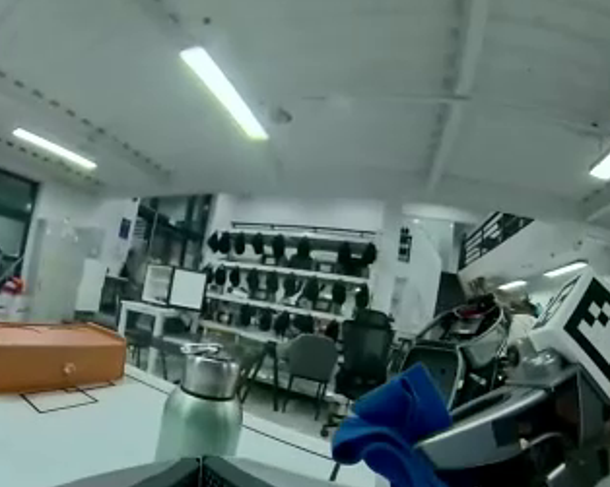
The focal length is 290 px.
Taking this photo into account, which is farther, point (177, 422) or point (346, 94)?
point (346, 94)

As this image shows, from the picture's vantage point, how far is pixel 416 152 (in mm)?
3402

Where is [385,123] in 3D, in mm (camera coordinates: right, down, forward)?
(812, -1169, 2995)

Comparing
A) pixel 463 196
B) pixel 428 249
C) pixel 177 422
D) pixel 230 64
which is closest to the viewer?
pixel 177 422

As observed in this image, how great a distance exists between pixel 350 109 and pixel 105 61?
225.3 centimetres

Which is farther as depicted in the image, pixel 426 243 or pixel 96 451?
pixel 426 243

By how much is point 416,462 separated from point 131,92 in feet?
11.36

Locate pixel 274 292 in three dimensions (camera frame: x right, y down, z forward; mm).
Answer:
(-328, 548, 3352)

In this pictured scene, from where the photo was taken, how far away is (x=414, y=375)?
22.8 cm

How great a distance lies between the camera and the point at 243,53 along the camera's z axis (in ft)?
7.31

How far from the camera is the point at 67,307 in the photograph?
12.719ft

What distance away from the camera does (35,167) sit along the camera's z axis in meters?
3.50

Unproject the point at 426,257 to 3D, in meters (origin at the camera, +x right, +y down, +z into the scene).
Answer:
(2.284, 0.201, 5.754)

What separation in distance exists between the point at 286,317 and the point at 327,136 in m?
2.04

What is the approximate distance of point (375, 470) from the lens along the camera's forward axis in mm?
189

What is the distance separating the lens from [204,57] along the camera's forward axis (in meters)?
1.80

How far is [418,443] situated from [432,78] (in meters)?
2.75

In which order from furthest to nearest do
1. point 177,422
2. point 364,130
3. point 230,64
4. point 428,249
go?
point 428,249
point 364,130
point 230,64
point 177,422

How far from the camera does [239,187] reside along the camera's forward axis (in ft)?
14.52

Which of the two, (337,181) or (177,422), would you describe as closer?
(177,422)

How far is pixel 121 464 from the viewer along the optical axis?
19.8 centimetres

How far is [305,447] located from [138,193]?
5287mm

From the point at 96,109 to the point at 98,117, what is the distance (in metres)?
0.20
